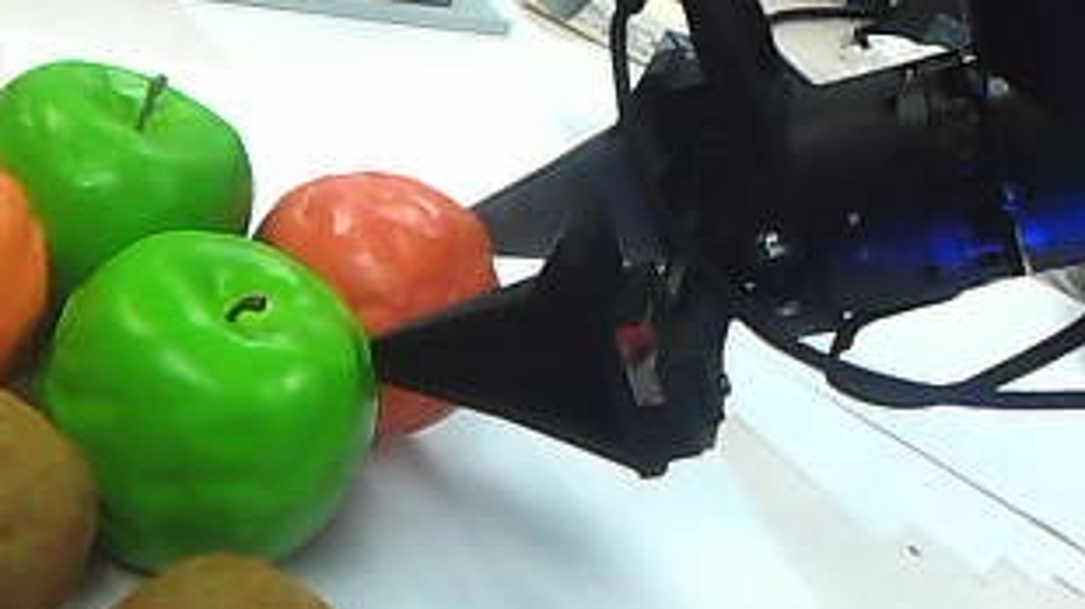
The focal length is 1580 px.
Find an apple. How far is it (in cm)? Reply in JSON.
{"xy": [211, 386], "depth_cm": 34.3}
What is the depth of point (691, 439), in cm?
34.8
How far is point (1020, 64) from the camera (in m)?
0.347
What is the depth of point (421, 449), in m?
0.463
